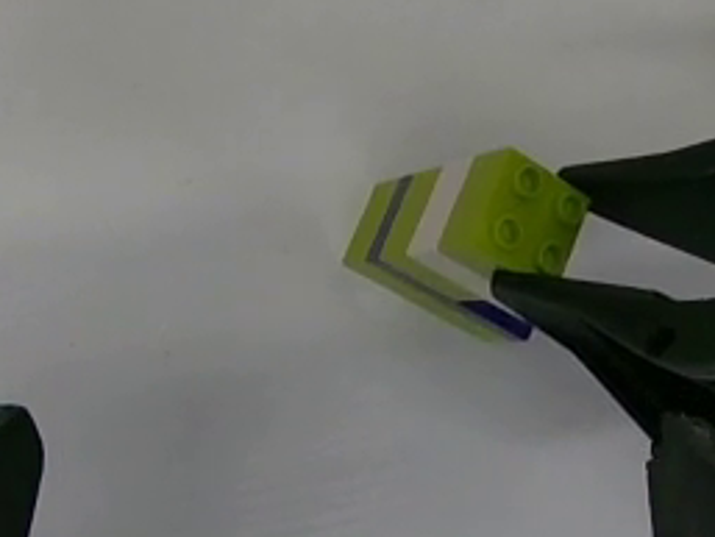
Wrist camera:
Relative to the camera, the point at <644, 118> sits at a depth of 43.4 cm.
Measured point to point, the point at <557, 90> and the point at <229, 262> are 14.7 cm apart.
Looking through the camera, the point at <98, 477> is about 33.5 cm away.
